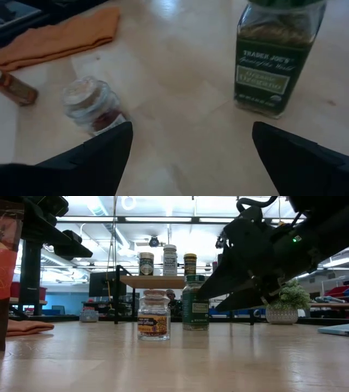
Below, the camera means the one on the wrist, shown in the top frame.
camera to the green-lidded spice jar seen at (278,65) distance pls
a: 407 mm
b: 111 mm
c: 213 mm
=> b: 111 mm
Calculate the tool-frame translation, excluding approach, that aligns the gripper with the green-lidded spice jar seen at (278,65).
a: 54 mm to the left; 36 mm up
b: 54 mm to the right; 36 mm up
c: 54 mm to the left; 36 mm down
d: 54 mm to the right; 36 mm down
=> b: 54 mm to the right; 36 mm up
